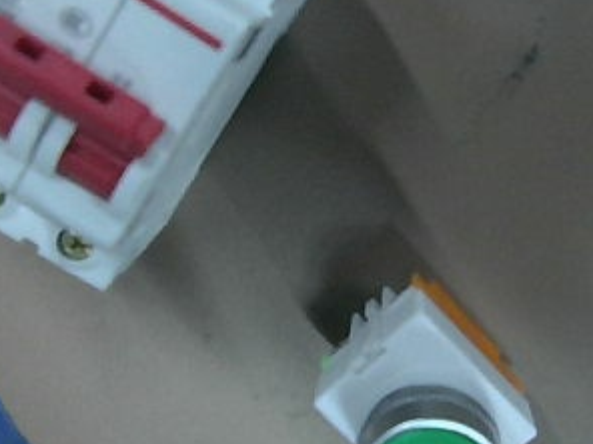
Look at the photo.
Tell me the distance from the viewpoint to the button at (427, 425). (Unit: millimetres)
165 millimetres.

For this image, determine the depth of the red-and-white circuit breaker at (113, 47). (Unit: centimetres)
14.2 centimetres.

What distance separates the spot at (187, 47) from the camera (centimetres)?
14.1 centimetres.

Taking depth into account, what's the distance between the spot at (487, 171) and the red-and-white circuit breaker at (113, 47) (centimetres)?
9.7 centimetres.

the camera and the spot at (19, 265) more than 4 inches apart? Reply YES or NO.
YES.

